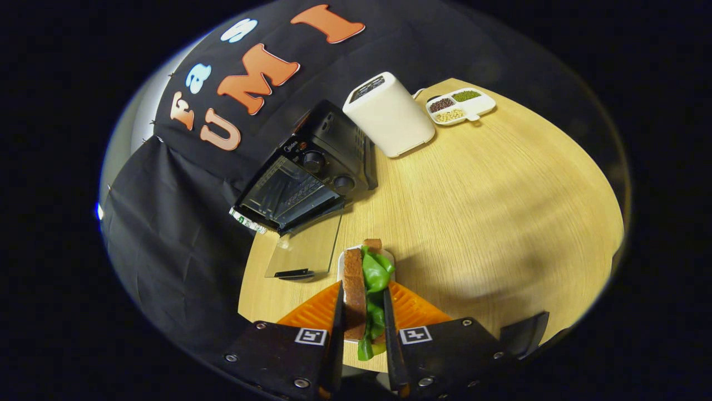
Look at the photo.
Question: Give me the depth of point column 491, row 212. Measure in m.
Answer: That's 0.19 meters.

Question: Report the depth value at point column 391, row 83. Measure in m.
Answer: I'd estimate 0.23 meters.

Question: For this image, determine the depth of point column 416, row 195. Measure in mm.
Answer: About 284 millimeters.

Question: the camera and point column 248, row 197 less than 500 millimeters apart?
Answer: Yep.

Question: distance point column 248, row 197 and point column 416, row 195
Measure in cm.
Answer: Looks like 39 centimeters.

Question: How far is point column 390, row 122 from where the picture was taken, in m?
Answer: It's about 0.28 meters away.

